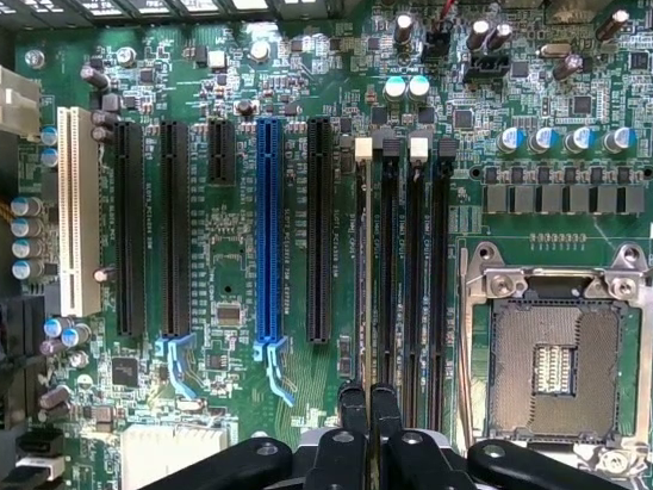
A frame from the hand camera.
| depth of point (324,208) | 193 mm |
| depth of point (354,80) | 194 mm |
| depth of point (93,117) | 193 mm |
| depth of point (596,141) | 185 mm |
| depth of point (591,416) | 186 mm |
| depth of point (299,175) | 197 mm |
